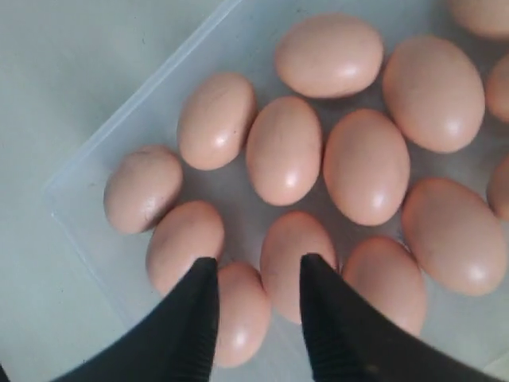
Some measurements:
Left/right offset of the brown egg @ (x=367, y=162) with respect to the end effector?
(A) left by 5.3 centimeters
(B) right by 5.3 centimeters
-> (B) right by 5.3 centimeters
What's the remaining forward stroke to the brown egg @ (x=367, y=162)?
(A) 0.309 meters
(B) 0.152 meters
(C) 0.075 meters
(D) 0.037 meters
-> (C) 0.075 meters
